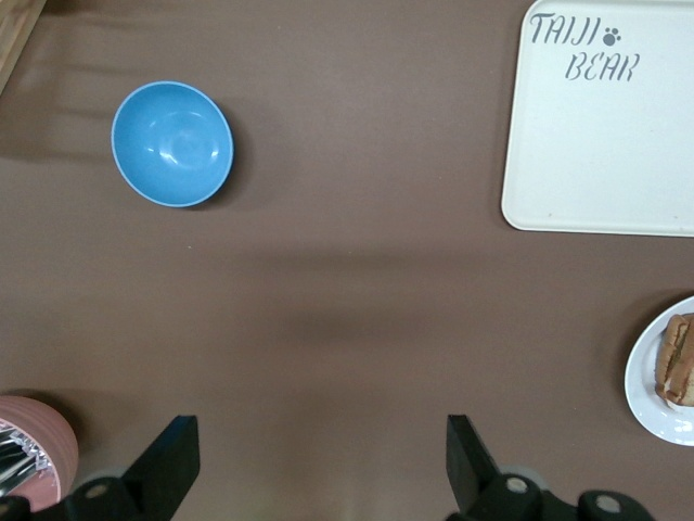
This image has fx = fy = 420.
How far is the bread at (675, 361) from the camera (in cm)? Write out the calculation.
True span ~ 11.0 cm
Edge pixels: (675, 315), (675, 403)
Span in pixels = 403 - 315 = 88 px
Distance from the camera = focal length * true span / span in pixels = 420 * 11.0 / 88 = 52.5 cm
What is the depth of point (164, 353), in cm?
58.1
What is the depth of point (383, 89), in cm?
49.9
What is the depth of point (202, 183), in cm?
50.7
